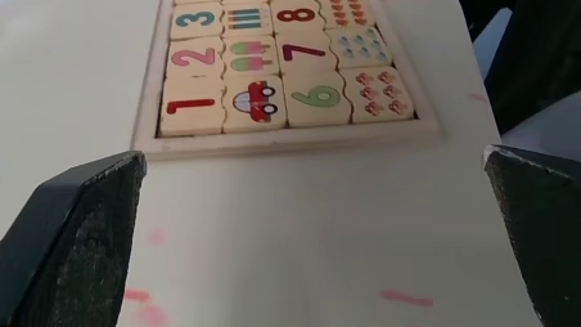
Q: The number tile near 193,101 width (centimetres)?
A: roughly 2.8 centimetres
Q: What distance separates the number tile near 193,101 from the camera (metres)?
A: roughly 0.229 metres
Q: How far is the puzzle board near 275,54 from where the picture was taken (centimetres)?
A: roughly 25.8 centimetres
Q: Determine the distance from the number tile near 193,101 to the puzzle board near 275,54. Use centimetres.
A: roughly 5.3 centimetres
